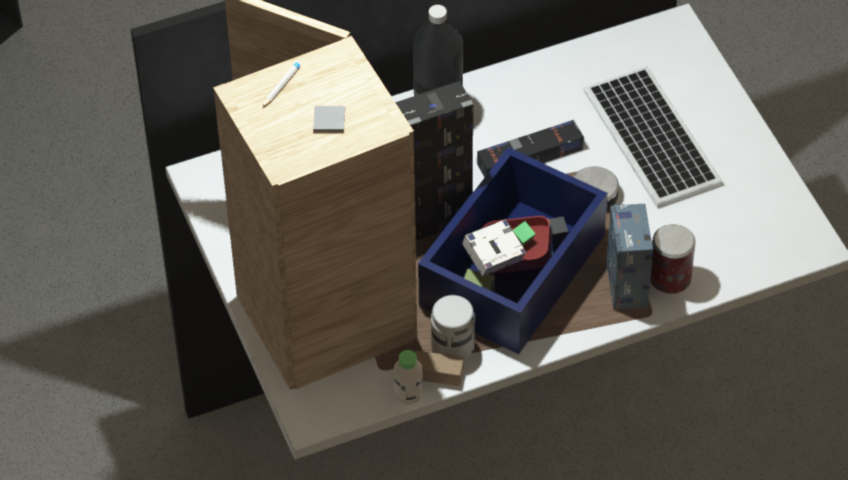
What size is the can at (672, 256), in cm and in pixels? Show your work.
Real span ≈ 12.4 cm
Edge pixels: (671, 293), (674, 224)
Span in pixels = √((674 − 671)² + (293 − 224)²) = 69 px
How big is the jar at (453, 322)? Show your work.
Real span ≈ 10.2 cm
Edge pixels: (453, 295), (453, 355)
Span in pixels = 355 − 295 = 60 px
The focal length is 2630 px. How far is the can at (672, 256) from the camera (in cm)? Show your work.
Depth = focal length × real span / span in pixels = 2630 × 12.4 / 69 = 472.6 cm
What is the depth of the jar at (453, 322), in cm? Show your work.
Depth = focal length × real span / span in pixels = 2630 × 10.2 / 60 = 447.1 cm
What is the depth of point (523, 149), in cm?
471.4
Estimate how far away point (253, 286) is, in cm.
440.7
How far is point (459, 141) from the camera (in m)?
4.473
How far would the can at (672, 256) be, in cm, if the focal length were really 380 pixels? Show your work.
Depth = focal length × real span / span in pixels = 380 × 12.4 / 69 = 68.3 cm
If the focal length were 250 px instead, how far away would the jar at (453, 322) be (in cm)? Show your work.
Depth = focal length × real span / span in pixels = 250 × 10.2 / 60 = 42.5 cm
